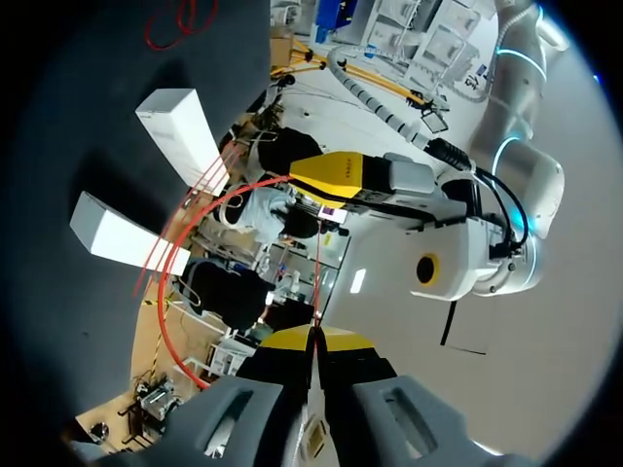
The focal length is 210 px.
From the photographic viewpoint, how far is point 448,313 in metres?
1.614

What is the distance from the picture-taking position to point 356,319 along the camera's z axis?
386.8 cm

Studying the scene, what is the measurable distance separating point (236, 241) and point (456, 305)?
2312 mm

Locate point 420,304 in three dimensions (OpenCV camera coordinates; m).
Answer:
(1.256, 0.804, 2.175)

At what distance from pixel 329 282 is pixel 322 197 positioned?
6098 mm

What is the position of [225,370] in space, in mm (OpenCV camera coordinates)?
(-1994, 2898, 3482)

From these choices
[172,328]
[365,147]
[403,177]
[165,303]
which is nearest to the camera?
[403,177]

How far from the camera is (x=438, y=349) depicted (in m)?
1.489

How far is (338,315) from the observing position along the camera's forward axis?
5.063 m

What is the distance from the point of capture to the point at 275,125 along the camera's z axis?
2.423m

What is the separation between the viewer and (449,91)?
4.653ft

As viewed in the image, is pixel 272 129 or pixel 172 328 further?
pixel 172 328

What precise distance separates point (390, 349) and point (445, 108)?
110.08 inches

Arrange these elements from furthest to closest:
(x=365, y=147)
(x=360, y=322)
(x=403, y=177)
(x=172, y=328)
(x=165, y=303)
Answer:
1. (x=360, y=322)
2. (x=365, y=147)
3. (x=172, y=328)
4. (x=165, y=303)
5. (x=403, y=177)

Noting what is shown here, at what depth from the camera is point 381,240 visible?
4.520 metres

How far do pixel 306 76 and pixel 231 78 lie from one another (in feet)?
7.025

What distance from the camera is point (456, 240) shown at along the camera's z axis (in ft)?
0.418

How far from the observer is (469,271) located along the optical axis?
11.8 cm

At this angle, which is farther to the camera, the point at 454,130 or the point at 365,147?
the point at 365,147

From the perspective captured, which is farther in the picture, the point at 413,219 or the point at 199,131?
the point at 199,131

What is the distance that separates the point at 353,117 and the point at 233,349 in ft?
16.739

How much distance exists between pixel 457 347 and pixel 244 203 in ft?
6.805

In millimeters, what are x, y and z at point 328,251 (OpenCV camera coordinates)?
(364, 413, 6204)
